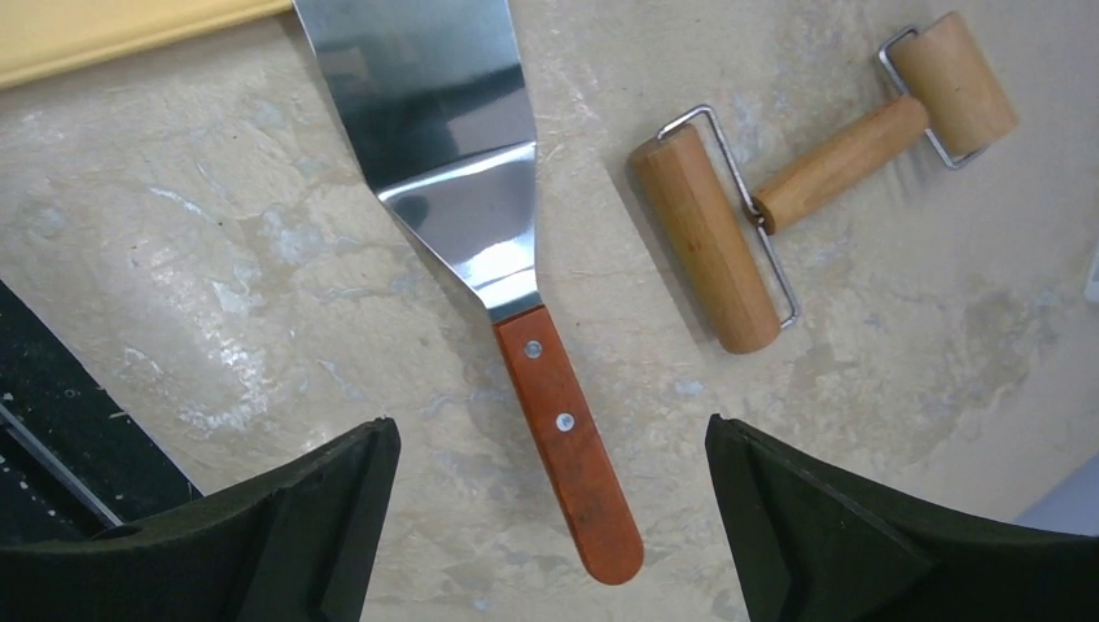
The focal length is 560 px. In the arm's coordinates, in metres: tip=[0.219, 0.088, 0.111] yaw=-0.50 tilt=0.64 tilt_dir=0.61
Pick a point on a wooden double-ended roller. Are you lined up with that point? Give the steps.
Wooden double-ended roller: at (955, 104)
Where the gripper would land if lowered straight down: (496, 345)
Offset right in the picture ~ 0.218 m
Offset up in the picture ~ 0.094 m
Picture right, in the arm's axes = (cos(yaw), sin(yaw)) = (cos(-0.50), sin(-0.50)) = (0.878, -0.479)
Picture up, in the arm's axes = (-sin(yaw), cos(yaw)) = (0.479, 0.878)
Move = offset right * picture right + offset up * picture up = 0.218 * (0.878, -0.479) + 0.094 * (0.479, 0.878) = (0.236, -0.022) m
New position = tip + move = (0.219, 0.088) + (0.236, -0.022) = (0.455, 0.066) m
Length of the move = sqrt(0.236**2 + (-0.022)**2) = 0.237 m
Lined up (within 0.02 m)? 0.237 >= 0.02, so no
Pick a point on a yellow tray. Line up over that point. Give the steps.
Yellow tray: at (62, 35)
Where the gripper would land if lowered straight down: (496, 345)
Offset right in the picture ~ -0.131 m
Offset up in the picture ~ 0.106 m
Picture right, in the arm's axes = (cos(yaw), sin(yaw)) = (cos(-0.50), sin(-0.50)) = (0.878, -0.479)
Picture up, in the arm's axes = (-sin(yaw), cos(yaw)) = (0.479, 0.878)
Move = offset right * picture right + offset up * picture up = -0.131 * (0.878, -0.479) + 0.106 * (0.479, 0.878) = (-0.064, 0.156) m
New position = tip + move = (0.219, 0.088) + (-0.064, 0.156) = (0.155, 0.244) m
Length of the move = sqrt((-0.064)**2 + 0.156**2) = 0.169 m
Lined up before the move (within 0.02 m)? 0.169 >= 0.02, so no
